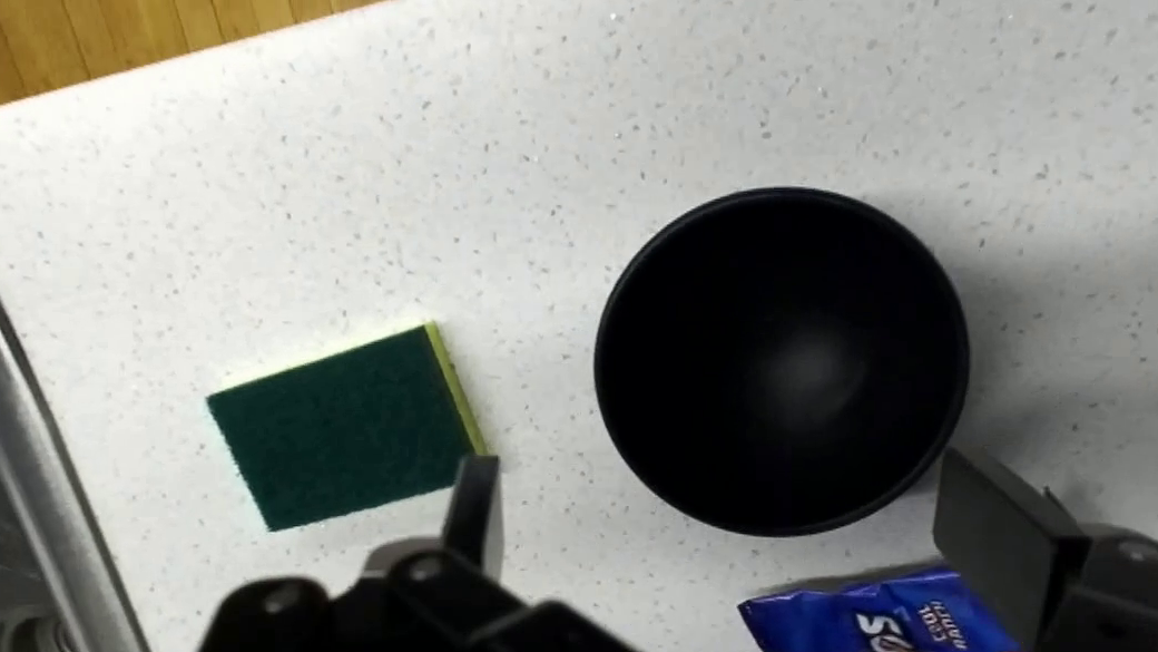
Q: Can you tell me if the green-and-yellow sponge is right or left of the bowl at (785, 347) in this shot?
A: left
Q: Is the bowl at (785, 347) too wide for gripper fingers that max out at 9.5 cm?
A: yes
Q: For the blue chip bag at (913, 614), the stationary target, which direction must the green-and-yellow sponge be moved horizontally in the image?
A: right
Q: Based on the image, is the green-and-yellow sponge less than 3 cm across?
A: no
Q: Which vertical direction in the frame gets the green-and-yellow sponge over to the blue chip bag at (913, 614)?
A: down
Q: The blue chip bag at (913, 614) won't move. To reach it, does the bowl at (785, 347) go up or down in the image?
A: down
